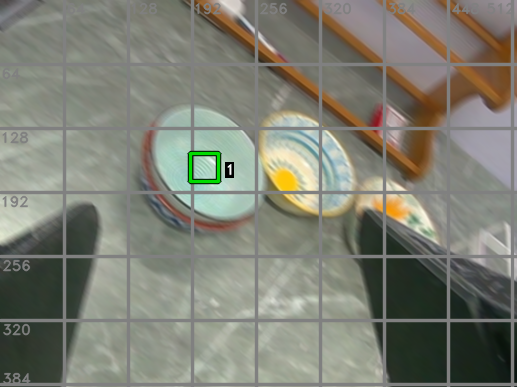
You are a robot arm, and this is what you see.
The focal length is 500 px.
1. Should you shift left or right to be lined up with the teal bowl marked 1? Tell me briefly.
Left.
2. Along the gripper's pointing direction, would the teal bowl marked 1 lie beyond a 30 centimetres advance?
no
